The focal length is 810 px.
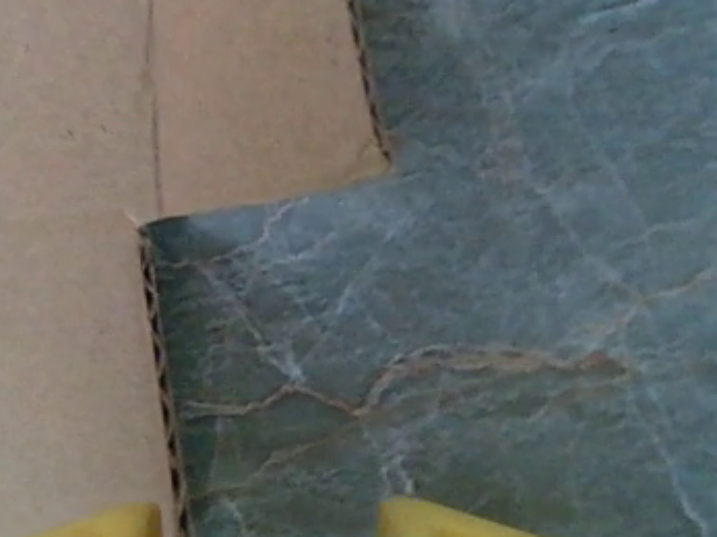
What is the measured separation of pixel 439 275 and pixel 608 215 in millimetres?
19

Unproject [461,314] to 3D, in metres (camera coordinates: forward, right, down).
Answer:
(0.095, 0.012, 0.005)

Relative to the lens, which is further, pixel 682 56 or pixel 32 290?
pixel 32 290

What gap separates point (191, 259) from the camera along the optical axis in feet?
0.33

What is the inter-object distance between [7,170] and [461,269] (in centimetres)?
6.1

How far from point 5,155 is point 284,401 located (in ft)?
0.16

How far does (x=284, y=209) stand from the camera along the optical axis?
0.10 metres

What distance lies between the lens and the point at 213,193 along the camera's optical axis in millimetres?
98

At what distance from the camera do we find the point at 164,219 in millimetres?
100

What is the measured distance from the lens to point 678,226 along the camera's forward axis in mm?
87

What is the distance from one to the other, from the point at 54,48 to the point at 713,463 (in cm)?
9.1

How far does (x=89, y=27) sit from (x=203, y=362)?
0.04m

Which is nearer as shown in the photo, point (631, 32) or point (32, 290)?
point (631, 32)

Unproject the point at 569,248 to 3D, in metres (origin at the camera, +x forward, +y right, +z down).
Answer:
(0.090, 0.022, -0.002)

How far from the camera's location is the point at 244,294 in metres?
0.10

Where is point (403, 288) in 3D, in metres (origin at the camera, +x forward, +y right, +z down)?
(0.096, 0.005, 0.002)

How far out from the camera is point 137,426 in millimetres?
109

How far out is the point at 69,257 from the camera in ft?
0.34

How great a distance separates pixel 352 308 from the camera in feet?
0.32
